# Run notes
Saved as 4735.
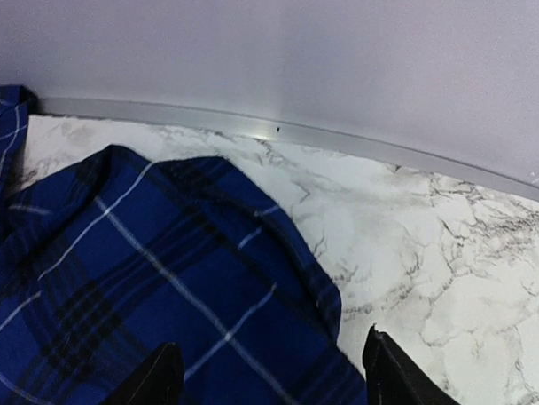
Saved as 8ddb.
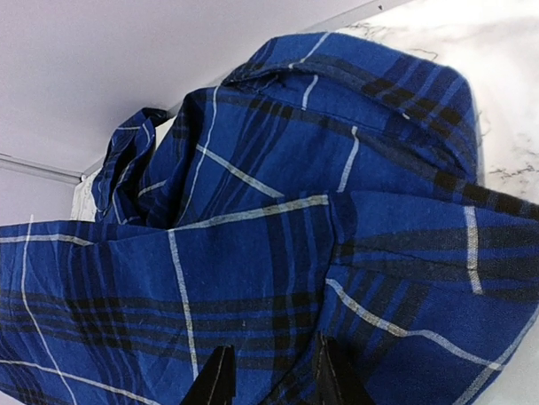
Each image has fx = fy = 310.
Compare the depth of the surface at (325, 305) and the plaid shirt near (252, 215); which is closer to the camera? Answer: The surface at (325, 305).
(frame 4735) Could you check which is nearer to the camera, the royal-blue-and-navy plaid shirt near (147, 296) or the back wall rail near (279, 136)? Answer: The royal-blue-and-navy plaid shirt.
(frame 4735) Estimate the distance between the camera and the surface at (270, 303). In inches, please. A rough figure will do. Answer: Approximately 6 inches.
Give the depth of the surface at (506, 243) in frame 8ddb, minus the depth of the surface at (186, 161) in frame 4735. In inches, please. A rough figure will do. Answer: -6 inches.
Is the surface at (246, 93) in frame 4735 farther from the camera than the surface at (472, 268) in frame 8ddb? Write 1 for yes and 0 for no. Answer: 1
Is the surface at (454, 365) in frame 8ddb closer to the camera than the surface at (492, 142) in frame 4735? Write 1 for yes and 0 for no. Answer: 1
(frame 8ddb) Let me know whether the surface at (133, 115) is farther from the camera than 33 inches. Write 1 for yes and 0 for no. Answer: 0
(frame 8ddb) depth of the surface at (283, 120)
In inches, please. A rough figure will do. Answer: Approximately 6 inches.
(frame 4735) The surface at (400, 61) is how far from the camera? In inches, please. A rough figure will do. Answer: Approximately 7 inches.
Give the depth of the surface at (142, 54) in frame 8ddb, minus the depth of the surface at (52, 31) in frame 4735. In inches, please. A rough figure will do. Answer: 2 inches.
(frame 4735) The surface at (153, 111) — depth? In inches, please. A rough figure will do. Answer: Approximately 10 inches.
